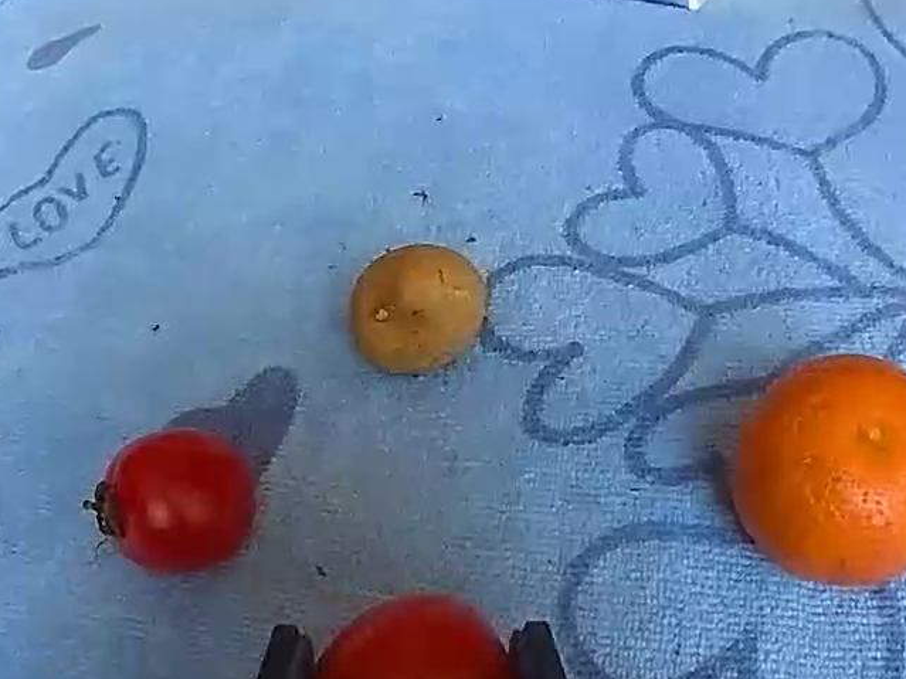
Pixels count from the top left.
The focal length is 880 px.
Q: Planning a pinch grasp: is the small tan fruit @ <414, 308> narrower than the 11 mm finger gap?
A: no
